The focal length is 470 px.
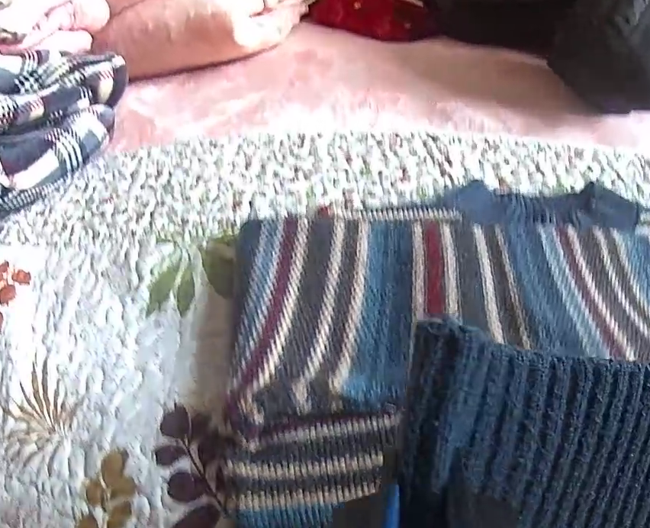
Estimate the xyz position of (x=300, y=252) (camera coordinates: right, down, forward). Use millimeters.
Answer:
(-18, -9, 347)

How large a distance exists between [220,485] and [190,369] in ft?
0.295

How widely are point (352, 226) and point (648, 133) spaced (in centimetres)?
47.0

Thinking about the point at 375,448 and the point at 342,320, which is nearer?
the point at 375,448

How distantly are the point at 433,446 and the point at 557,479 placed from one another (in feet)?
0.109

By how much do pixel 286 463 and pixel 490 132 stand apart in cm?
43.9

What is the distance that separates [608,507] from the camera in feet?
0.294

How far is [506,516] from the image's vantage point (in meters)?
0.075

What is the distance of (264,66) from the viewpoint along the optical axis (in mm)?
683

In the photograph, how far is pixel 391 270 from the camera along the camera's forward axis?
0.331 metres

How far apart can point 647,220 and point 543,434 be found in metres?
0.379

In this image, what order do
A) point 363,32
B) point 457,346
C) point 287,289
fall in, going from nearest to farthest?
1. point 457,346
2. point 287,289
3. point 363,32

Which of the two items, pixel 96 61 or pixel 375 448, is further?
pixel 96 61

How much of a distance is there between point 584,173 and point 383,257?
0.911ft

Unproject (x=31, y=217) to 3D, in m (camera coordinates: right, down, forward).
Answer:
(-0.343, -0.069, 0.468)

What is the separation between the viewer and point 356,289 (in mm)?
324

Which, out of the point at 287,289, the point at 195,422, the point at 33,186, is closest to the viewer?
the point at 195,422

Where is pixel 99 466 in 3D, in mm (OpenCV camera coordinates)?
(-156, 122, 265)

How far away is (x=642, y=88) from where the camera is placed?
45.7 cm

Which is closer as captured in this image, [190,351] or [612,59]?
[190,351]

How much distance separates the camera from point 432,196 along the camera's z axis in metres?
0.420

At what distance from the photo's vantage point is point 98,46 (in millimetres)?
635

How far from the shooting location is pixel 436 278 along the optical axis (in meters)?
0.318
